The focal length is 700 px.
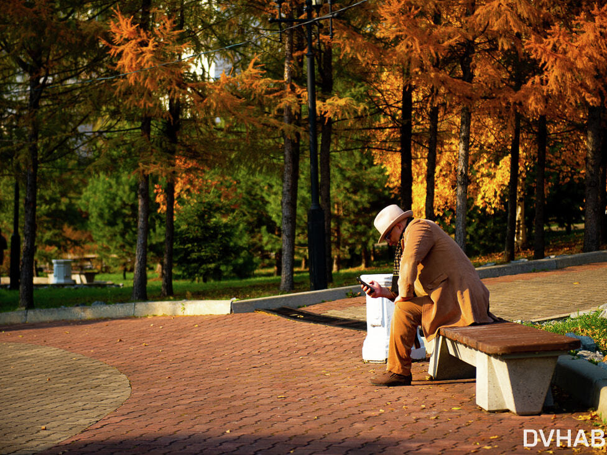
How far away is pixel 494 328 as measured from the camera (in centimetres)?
566

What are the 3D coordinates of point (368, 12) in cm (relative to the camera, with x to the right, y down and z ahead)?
(144, -476, 1544)

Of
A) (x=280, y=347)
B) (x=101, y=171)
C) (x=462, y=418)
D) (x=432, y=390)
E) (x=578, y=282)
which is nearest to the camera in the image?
(x=462, y=418)

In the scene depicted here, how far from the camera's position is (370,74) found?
721 inches

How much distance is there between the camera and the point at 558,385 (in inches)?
233

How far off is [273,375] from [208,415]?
160cm

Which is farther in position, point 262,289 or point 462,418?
point 262,289

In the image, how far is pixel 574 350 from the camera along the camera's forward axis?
21.1 feet

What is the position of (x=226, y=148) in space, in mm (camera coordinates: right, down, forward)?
(-1741, -1798, 15882)

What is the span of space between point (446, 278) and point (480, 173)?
70.5 ft

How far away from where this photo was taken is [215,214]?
28250 millimetres

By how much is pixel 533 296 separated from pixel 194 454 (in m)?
8.17

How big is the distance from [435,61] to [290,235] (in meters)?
5.05

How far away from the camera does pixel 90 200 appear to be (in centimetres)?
3881

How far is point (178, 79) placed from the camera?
13.8 meters

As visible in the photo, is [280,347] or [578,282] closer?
[280,347]

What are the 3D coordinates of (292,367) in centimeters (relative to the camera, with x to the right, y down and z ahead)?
(-12, 154, 769)

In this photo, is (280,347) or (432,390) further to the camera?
(280,347)

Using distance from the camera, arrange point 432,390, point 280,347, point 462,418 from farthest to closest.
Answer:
point 280,347 → point 432,390 → point 462,418

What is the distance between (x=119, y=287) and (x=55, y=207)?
523 inches

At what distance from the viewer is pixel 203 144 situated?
15959mm

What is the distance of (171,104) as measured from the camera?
51.5ft

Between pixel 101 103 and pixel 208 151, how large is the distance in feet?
8.47
